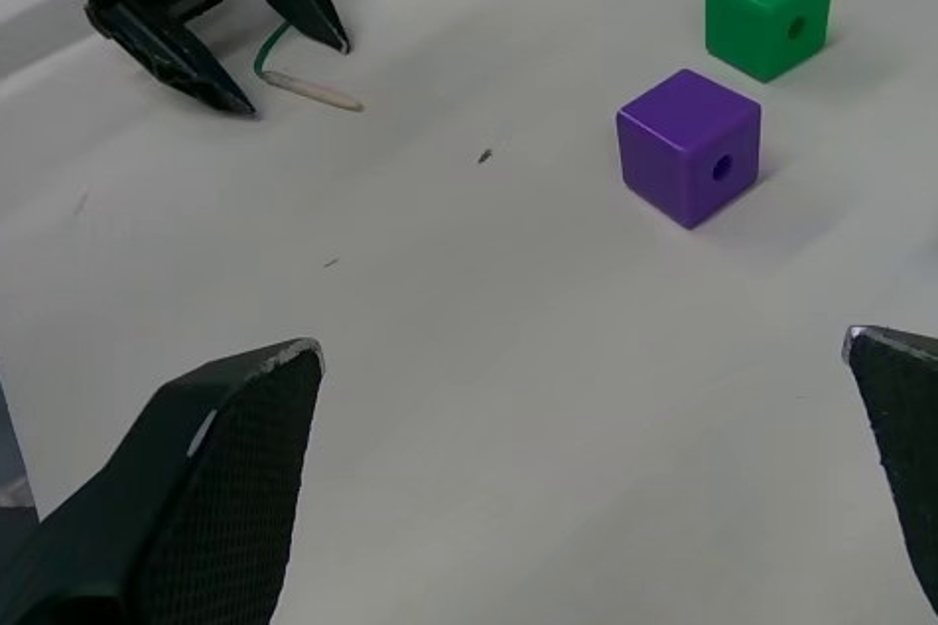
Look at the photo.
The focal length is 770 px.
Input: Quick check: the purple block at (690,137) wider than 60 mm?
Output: no
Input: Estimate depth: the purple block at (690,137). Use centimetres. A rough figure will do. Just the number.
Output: 20
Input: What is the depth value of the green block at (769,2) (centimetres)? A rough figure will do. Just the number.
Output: 24
